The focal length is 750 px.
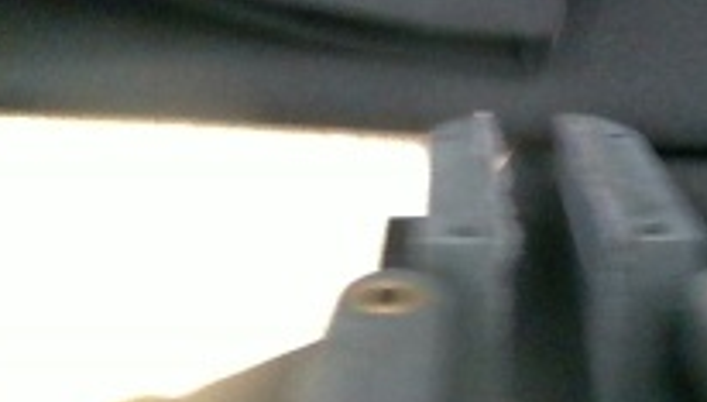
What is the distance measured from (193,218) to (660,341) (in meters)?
0.076

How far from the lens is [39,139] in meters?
0.133

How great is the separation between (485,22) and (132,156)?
6.6 centimetres

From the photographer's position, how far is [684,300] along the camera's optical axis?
7.1 cm

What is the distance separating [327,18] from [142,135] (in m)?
0.038

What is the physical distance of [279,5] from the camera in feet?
0.446

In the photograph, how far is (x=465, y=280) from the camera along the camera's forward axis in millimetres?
77

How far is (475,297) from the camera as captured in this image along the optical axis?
0.254 feet

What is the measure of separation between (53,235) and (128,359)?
0.079ft

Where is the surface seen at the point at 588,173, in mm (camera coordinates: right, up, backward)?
(29, 3, -88)

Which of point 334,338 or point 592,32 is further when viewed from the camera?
point 592,32

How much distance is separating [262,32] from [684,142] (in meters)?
0.081

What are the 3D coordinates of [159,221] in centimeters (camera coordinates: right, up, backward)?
(-3.0, -0.3, -12.4)

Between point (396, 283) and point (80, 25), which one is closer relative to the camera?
point (396, 283)

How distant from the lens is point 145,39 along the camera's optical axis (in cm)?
13.9

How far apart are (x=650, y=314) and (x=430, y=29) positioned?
7.5cm

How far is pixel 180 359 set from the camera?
11.5 cm

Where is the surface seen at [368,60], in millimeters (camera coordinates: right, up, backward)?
(3, 26, -138)

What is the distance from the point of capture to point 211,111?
133 millimetres

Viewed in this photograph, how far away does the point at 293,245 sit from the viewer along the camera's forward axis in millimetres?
125
